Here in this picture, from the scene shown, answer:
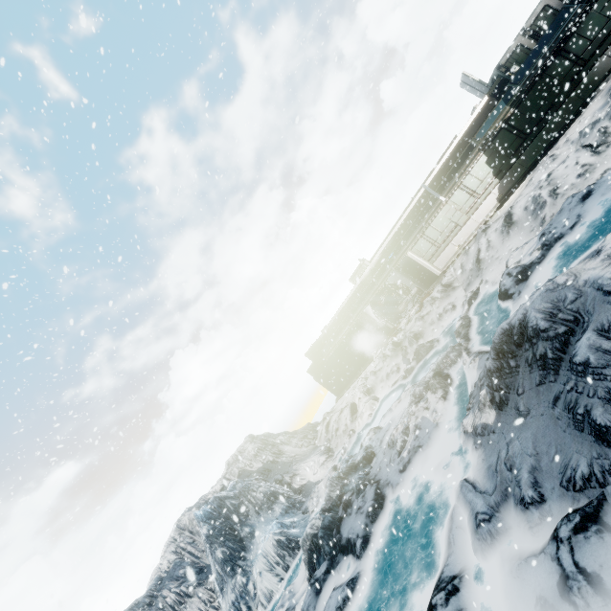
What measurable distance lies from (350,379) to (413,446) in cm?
1621

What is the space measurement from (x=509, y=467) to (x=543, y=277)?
24.5ft

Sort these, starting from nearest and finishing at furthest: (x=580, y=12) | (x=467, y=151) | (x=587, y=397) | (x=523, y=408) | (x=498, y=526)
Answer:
(x=587, y=397)
(x=498, y=526)
(x=523, y=408)
(x=580, y=12)
(x=467, y=151)

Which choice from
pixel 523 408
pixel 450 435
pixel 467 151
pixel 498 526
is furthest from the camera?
pixel 467 151

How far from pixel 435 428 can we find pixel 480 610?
540 centimetres

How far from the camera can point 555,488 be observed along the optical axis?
5.19 m

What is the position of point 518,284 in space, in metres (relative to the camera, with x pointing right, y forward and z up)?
(8.04, 11.49, 0.77)

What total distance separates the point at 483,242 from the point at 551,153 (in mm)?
5793

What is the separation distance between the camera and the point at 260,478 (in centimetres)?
2268

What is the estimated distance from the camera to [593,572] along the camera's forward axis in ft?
13.4

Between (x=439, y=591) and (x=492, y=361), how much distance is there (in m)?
4.90

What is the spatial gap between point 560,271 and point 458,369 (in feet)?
15.6

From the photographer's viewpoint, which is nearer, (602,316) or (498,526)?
(602,316)

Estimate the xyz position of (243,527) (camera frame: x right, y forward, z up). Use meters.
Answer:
(-3.78, 19.02, -13.76)

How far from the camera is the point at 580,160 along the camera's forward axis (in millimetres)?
12556

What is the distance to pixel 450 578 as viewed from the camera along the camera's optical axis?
5.93 m

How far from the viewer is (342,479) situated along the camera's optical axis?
1314 centimetres

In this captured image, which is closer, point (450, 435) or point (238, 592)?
point (450, 435)

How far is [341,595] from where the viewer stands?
8722mm

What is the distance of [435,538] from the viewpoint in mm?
7510

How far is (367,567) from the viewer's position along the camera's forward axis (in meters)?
8.92

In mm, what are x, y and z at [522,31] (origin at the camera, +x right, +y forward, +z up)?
(12102, 17001, 15246)
